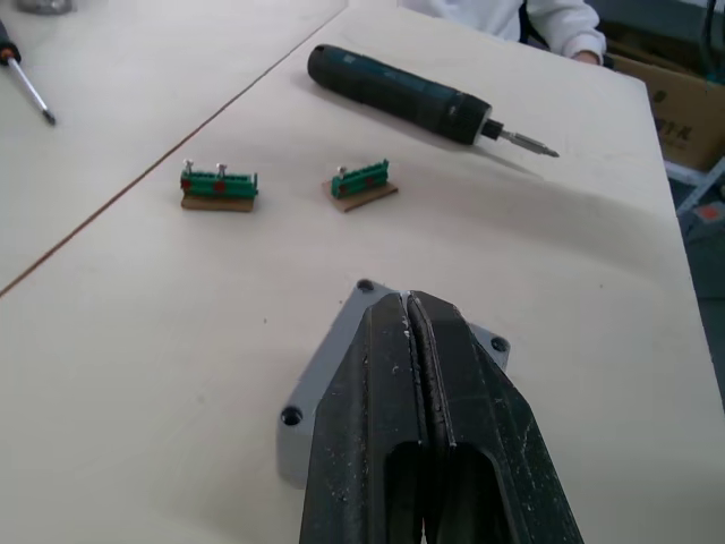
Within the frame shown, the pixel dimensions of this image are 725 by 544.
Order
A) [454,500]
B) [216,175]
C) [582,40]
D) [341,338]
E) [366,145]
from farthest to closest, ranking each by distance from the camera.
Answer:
1. [582,40]
2. [366,145]
3. [216,175]
4. [341,338]
5. [454,500]

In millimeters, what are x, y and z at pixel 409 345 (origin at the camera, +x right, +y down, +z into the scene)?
(7, 12, 72)

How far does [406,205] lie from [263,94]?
177 mm

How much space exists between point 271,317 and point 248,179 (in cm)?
9.8

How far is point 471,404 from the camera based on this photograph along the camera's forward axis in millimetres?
62

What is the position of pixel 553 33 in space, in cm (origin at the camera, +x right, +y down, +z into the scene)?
(41.5, -51.5, 96.7)

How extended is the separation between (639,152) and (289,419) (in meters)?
0.462

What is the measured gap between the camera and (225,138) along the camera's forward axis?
34.6cm

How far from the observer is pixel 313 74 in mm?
407

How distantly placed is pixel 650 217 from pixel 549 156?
10.0 centimetres

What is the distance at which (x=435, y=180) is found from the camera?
0.355m

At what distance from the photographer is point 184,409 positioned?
0.681 feet

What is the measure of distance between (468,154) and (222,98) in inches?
8.61

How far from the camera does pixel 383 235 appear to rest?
1.001 ft

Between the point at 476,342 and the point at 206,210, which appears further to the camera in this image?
the point at 206,210

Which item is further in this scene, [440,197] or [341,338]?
[440,197]

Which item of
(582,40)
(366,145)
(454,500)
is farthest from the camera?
(582,40)

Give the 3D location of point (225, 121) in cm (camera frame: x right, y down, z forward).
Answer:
(-11.2, -12.0, 36.1)

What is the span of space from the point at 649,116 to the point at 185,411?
1.901 ft

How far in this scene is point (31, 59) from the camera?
1.229 feet

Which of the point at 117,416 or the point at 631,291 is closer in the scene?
the point at 117,416

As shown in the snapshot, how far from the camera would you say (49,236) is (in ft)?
0.851

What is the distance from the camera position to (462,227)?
325mm
